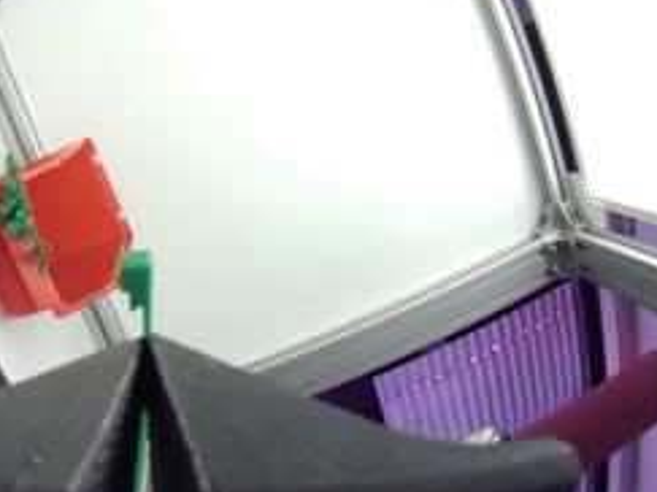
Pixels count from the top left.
For this image, determine the depth of the point at [469, 131].
approximately 3.1 feet

Answer this for the image: the point at [542, 260] closer to the camera than the point at [387, 393]?
yes

depth from camera for the point at [571, 301]
approximately 10.1 feet

